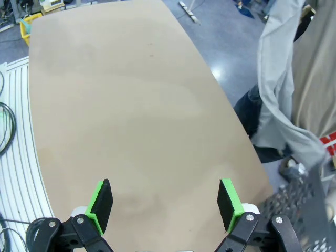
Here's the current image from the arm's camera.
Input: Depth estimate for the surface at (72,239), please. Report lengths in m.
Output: 0.084m
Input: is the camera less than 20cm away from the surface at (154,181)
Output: No
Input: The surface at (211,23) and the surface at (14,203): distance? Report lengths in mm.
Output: 2612mm
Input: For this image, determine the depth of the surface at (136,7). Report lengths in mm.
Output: 678mm
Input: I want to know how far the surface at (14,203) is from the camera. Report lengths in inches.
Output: 17.2in
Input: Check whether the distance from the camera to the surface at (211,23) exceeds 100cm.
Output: Yes
